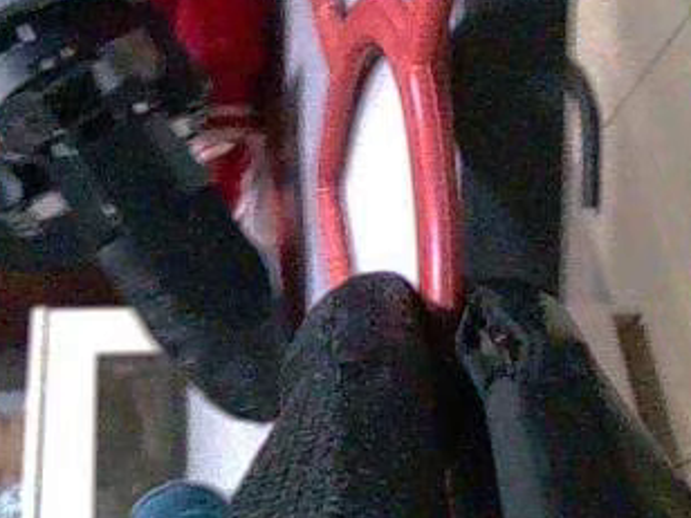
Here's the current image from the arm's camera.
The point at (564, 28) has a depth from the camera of 0.12 m.
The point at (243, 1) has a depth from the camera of 0.27 m.
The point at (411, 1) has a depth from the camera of 0.11 m.
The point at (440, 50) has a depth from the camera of 0.11 m.
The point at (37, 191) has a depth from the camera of 0.23 m.
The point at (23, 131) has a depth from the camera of 0.20 m.
